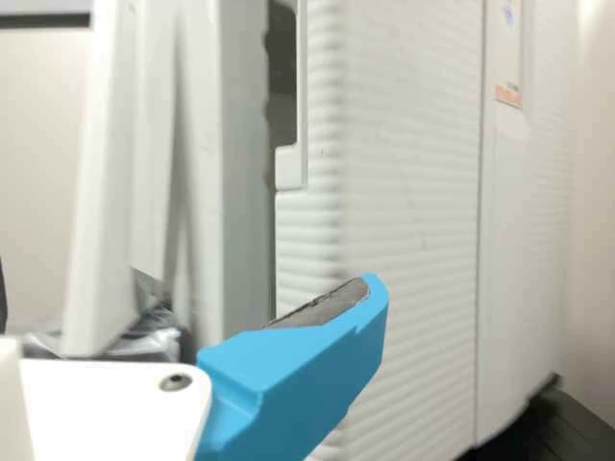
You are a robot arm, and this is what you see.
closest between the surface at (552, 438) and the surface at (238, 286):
surface at (238, 286)
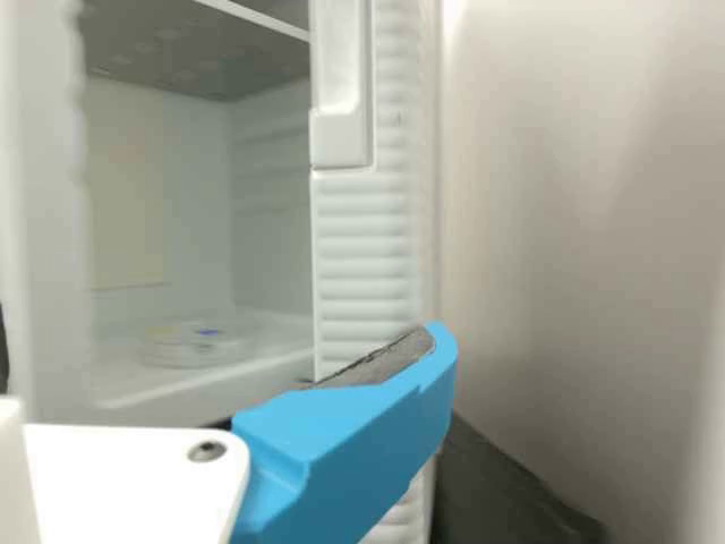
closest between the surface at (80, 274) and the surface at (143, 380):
surface at (80, 274)
